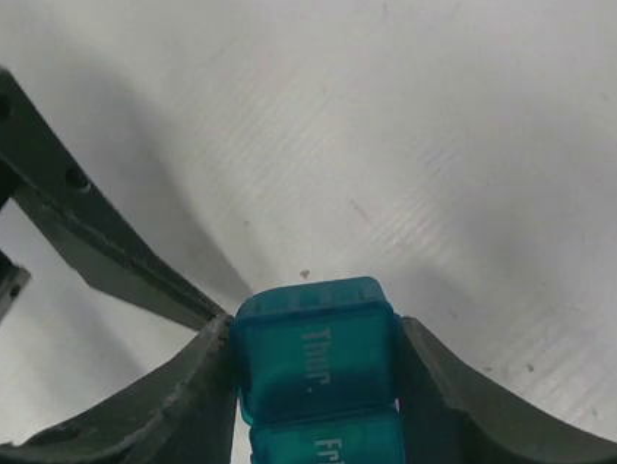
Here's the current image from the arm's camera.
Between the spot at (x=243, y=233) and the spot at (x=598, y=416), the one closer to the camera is the spot at (x=598, y=416).
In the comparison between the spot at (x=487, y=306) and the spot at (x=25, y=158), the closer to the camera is the spot at (x=25, y=158).
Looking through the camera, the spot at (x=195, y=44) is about 10.5 inches away.
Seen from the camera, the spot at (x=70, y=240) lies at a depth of 8.0 inches.
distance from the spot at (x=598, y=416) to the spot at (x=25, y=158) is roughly 8.9 inches
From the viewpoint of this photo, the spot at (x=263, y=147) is 10.1 inches away.
